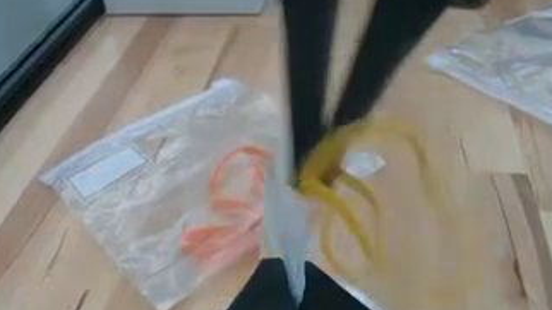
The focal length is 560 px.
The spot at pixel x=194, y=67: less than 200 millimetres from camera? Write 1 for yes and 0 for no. 0
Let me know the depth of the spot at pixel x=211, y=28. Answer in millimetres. About 514 millimetres.
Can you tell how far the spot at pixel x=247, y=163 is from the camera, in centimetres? About 35 centimetres.
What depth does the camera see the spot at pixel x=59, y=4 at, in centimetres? About 250 centimetres.
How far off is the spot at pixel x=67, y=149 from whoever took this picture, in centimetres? About 38 centimetres.
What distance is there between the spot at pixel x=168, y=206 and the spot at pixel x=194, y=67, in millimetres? About 166 millimetres.
